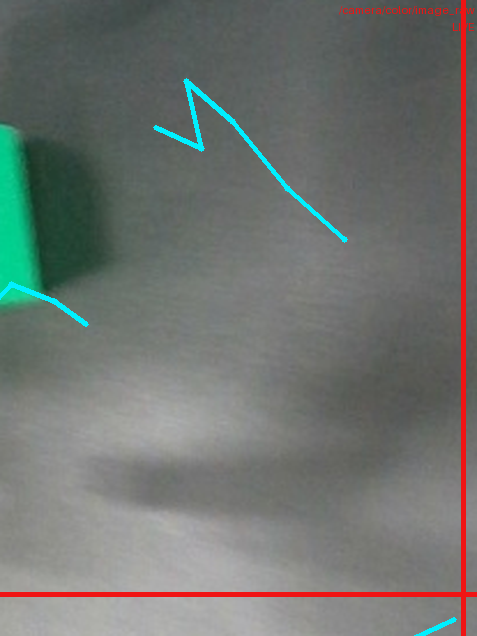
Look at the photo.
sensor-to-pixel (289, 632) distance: 5.6 in
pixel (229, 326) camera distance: 5.9 in
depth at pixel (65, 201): 6.7 in
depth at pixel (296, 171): 5.6 in
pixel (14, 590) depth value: 6.9 in
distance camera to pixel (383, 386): 5.3 in
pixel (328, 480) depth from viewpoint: 5.5 in
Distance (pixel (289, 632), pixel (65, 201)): 3.5 in
